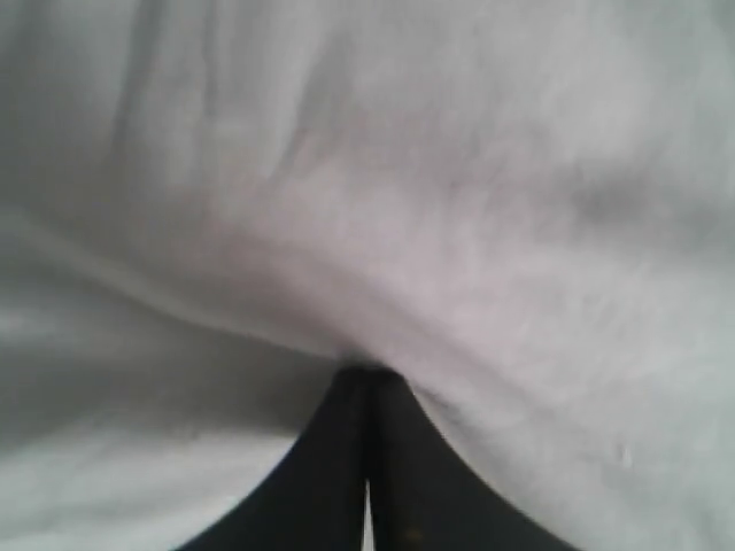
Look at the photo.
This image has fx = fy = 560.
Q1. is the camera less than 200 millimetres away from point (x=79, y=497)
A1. yes

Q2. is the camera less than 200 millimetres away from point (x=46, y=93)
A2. yes

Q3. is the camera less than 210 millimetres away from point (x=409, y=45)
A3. yes

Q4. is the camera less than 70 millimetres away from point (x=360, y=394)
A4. no

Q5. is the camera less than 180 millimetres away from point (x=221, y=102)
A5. yes

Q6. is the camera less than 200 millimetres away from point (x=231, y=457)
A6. yes

